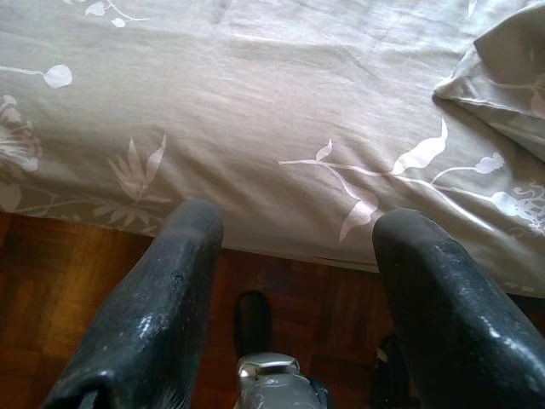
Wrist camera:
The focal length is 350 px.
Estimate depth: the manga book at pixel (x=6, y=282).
The camera can't see the manga book from here.
Give a pixel on a wooden floor, and its distance along the optical axis in mm.
(x=51, y=280), 700 mm
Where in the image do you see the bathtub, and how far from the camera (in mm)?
I'd need a view that shows the bathtub, and this one doesn't.
How much further from the lens than the point at (x=312, y=30) is the point at (x=335, y=331)?
419 mm
